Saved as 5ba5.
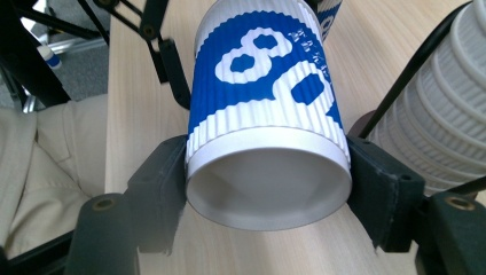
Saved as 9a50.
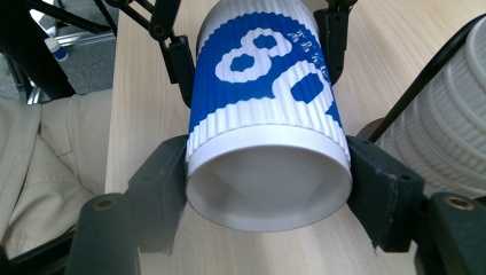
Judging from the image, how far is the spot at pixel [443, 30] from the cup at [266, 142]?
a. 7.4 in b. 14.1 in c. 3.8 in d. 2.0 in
b
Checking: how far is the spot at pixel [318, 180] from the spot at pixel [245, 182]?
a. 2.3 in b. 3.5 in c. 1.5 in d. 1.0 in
d
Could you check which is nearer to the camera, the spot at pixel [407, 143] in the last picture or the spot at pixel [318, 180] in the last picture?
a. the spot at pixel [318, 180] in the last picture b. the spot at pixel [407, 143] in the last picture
a
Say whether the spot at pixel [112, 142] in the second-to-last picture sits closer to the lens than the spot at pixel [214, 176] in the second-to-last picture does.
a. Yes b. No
b
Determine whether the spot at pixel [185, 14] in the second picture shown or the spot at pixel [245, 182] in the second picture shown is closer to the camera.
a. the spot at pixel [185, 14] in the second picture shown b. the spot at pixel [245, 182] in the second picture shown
b
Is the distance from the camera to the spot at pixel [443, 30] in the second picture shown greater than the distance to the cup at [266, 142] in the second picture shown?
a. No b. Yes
b
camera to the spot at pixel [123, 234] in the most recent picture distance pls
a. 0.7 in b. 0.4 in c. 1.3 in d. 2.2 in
d
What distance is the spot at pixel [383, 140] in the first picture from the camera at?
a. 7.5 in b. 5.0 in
a
